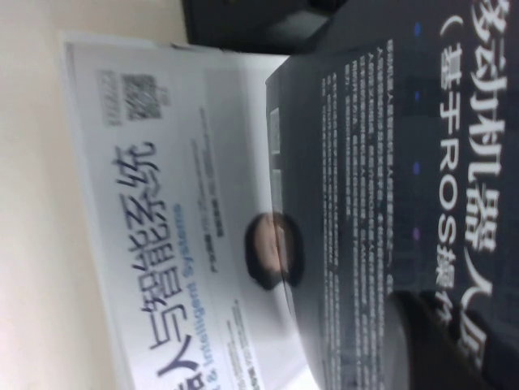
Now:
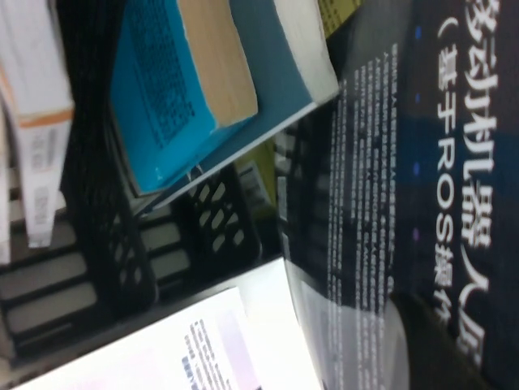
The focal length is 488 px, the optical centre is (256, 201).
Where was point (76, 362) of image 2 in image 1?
[269, 63]
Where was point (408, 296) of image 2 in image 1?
on the gripper
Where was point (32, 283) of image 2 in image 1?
out of view
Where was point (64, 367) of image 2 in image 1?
[262, 62]
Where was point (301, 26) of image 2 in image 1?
out of view
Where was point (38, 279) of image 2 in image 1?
out of view
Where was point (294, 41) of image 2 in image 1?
out of view
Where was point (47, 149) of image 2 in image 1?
out of view
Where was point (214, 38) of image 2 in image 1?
out of view
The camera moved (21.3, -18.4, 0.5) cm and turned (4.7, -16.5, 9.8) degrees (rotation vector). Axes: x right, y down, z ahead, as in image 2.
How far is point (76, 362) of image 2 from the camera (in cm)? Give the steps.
Match in image 1: (269, 63)
Lens distortion: small
With the camera's turn undone = (269, 63) rotated by (-4.7, 16.5, -9.8) degrees = (391, 88)
Disparity in x = 391 - 76 = 315 px
Pixels from centre = 391 - 256 = 135 px
Depth = (focal length * move right - pixels from centre * move ahead) / disparity = (488 * 21.3 - 135 * 0.5) / 315 = (10394.4 - 67.5) / 315 = 10326.9 / 315 = 32.8 cm
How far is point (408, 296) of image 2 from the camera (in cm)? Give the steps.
Match in image 1: it moves with the camera, so can't triangulate
Estimated depth: about 10.9 cm
